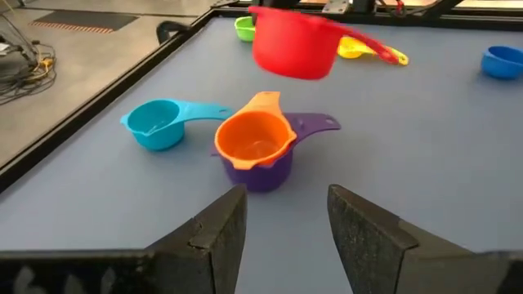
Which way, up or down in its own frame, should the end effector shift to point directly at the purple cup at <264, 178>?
down
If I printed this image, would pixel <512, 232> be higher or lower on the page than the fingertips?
lower
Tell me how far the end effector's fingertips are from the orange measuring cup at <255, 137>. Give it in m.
0.208m
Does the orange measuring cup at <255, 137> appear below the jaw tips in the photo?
no
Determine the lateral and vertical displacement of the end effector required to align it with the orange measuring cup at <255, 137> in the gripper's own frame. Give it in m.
left by 0.021m and down by 0.038m
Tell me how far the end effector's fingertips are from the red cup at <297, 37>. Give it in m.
0.151m
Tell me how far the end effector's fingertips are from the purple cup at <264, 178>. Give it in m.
0.165m
